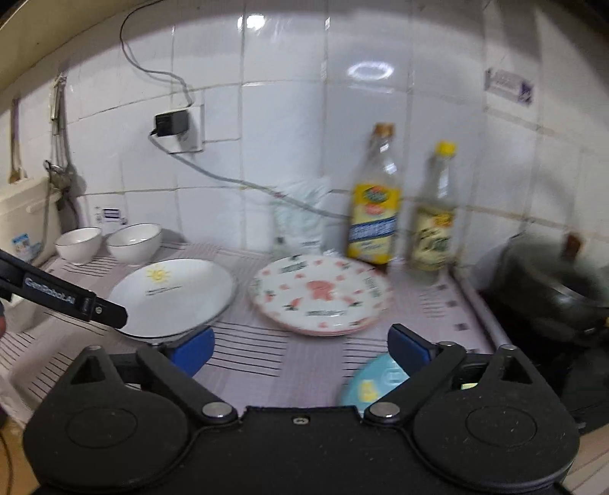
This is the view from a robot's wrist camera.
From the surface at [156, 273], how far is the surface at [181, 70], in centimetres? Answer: Around 39.2 cm, point to point.
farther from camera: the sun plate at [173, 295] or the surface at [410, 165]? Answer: The surface at [410, 165] lies farther out.
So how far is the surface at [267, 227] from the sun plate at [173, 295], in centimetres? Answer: Around 23.7 cm, point to point.
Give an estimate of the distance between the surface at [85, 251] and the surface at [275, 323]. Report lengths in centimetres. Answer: About 44.4 cm apart.
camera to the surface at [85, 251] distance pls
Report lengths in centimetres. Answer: Close to 47.4 cm.
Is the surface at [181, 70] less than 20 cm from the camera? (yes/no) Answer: No
